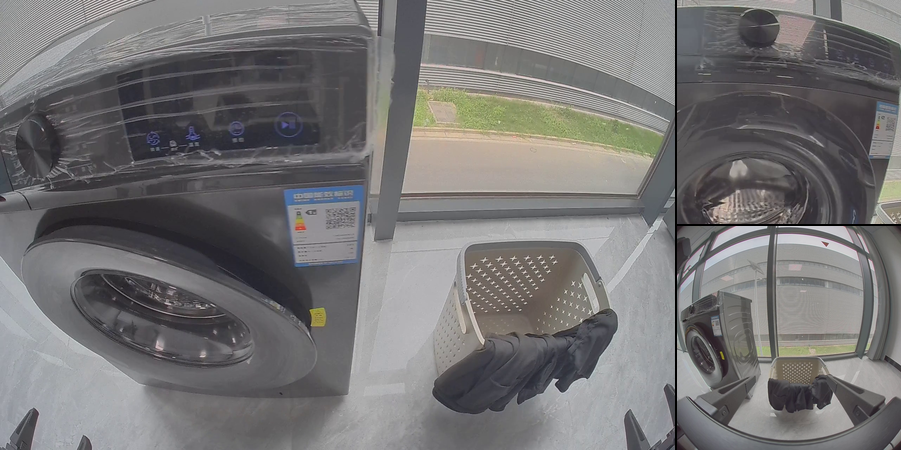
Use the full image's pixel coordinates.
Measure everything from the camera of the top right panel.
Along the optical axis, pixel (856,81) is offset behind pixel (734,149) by 72 mm.
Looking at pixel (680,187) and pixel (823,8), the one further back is pixel (823,8).
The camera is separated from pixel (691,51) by 233 mm.
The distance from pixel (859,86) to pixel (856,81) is 10 mm.
